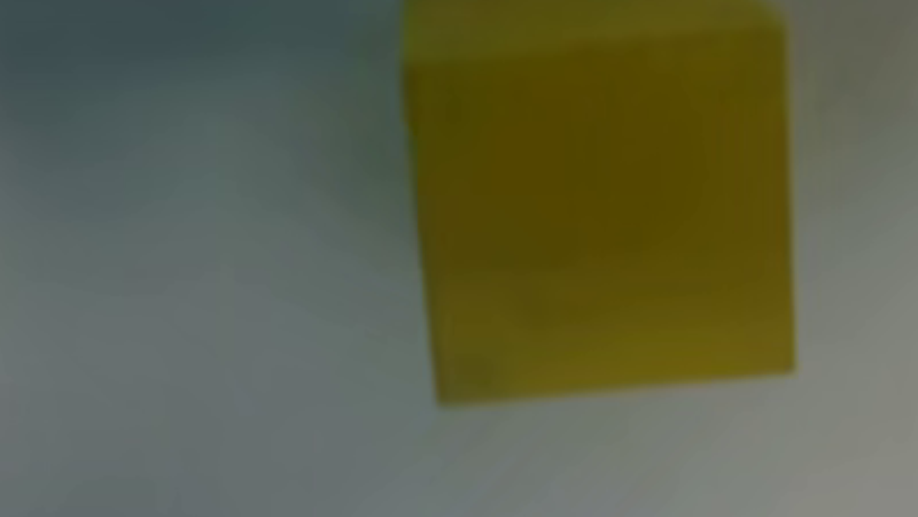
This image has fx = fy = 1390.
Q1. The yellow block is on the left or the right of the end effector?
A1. Right.

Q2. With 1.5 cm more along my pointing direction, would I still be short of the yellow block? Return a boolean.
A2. True

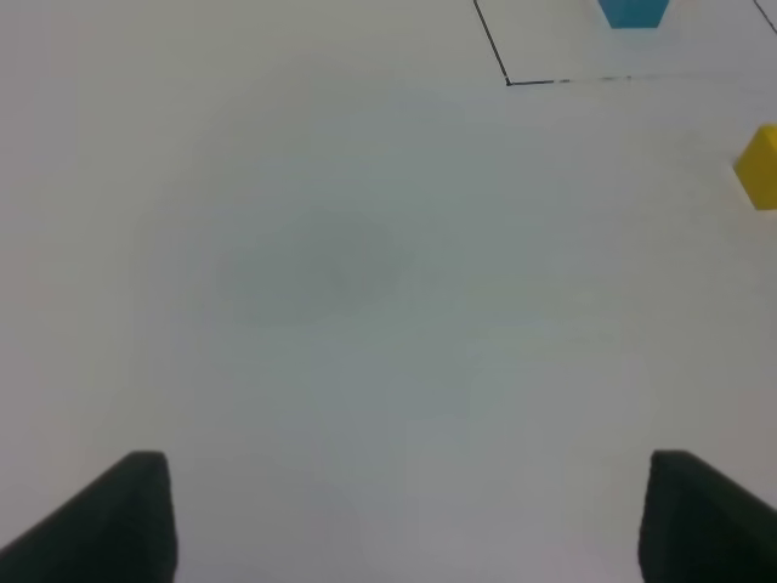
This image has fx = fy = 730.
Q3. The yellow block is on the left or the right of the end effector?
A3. Right.

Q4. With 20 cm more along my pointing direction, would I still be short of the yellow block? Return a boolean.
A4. True

